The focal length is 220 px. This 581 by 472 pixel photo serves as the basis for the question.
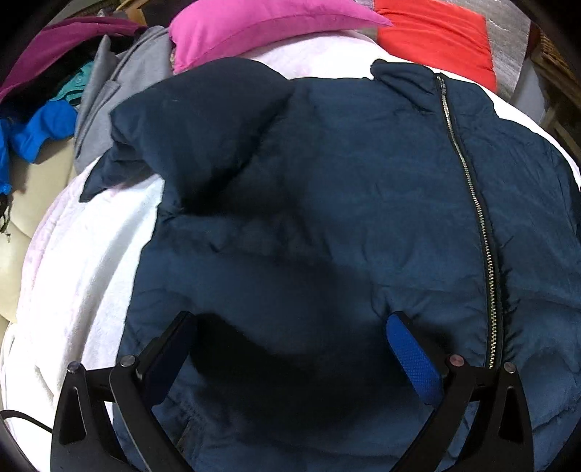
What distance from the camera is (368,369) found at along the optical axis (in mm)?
96

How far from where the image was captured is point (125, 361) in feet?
0.20

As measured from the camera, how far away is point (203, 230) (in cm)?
13.8

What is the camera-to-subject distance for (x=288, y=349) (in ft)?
0.34

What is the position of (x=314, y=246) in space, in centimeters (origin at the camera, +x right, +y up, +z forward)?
(1.4, 0.2, 12.7)

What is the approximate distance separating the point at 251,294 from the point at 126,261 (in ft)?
0.42

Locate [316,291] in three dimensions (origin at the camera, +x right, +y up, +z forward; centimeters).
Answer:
(1.4, -2.2, 11.4)

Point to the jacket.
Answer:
[345,181]

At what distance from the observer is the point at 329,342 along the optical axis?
0.10 metres

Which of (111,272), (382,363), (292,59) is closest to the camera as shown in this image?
(382,363)

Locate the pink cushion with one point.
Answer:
(261, 25)

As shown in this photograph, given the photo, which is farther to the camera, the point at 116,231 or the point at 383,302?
the point at 116,231

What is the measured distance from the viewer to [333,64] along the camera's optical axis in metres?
0.32

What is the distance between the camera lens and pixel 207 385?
0.313ft

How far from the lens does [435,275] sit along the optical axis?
0.11 metres

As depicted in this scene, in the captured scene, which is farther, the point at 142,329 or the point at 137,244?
the point at 137,244

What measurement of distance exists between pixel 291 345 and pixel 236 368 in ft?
0.10

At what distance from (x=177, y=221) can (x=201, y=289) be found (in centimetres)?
5.9

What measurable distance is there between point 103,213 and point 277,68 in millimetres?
393
